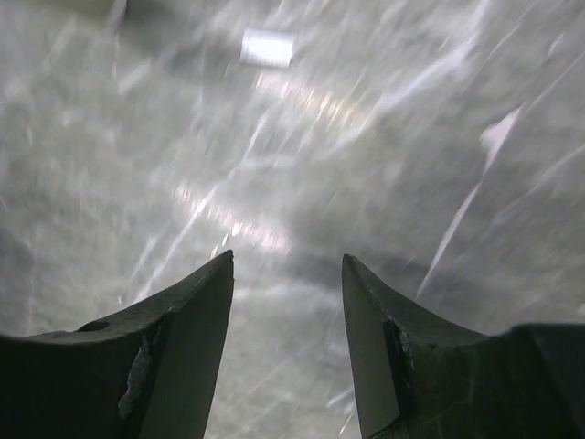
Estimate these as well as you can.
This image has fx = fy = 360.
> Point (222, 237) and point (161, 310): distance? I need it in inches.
4.6 in
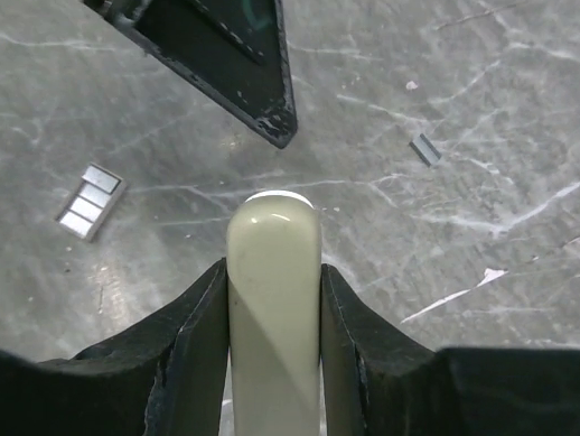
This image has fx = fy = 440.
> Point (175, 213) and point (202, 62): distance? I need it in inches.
7.6 in
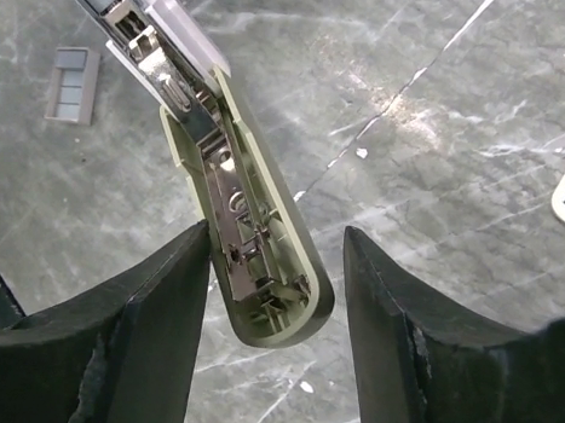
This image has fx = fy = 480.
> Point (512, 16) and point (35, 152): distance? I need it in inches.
13.4 in
